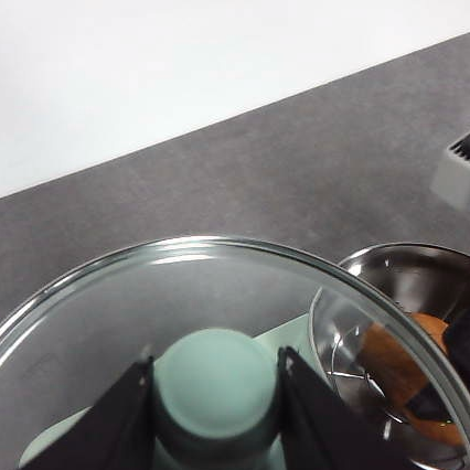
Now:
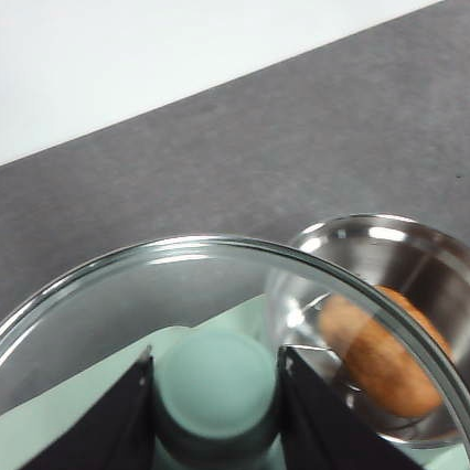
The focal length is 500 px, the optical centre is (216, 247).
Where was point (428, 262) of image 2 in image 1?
[467, 289]
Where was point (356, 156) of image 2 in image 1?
[389, 182]
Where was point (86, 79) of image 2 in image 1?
[127, 104]
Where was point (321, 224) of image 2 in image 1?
[362, 252]
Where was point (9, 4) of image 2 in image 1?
[60, 32]
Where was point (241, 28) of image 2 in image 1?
[276, 56]
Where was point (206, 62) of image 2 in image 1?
[241, 88]
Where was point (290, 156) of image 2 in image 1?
[323, 181]
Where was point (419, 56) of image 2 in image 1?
[450, 86]
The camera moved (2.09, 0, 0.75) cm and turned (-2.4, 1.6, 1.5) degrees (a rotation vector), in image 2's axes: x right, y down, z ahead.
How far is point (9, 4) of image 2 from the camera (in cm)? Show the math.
In image 1: (60, 32)
Lens distortion: small
Without the rotation = (60, 32) rotated by (2.4, -1.6, -1.5) degrees = (35, 9)
Shift in x = 35 - 9 = 26 px
Pixels from centre = 35 - 216 = -181 px
Depth = (focal length * move right - pixels from centre * move ahead) / shift = (500 * 2.09 - (-181) * 0.75) / 26 = (1045 - (-135.75)) / 26 = 1180.75 / 26 = 45.4 cm
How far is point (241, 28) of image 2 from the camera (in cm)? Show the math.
In image 1: (276, 56)
Lens distortion: small
Without the rotation = (276, 56) rotated by (2.4, -1.6, -1.5) degrees = (257, 31)
Shift in x = 257 - 241 = 16 px
Pixels from centre = 257 - 216 = 41 px
Depth = (focal length * move right - pixels from centre * move ahead) / shift = (500 * 2.09 - 41 * 0.75) / 16 = (1045 - 30.75) / 16 = 1014.25 / 16 = 63.4 cm
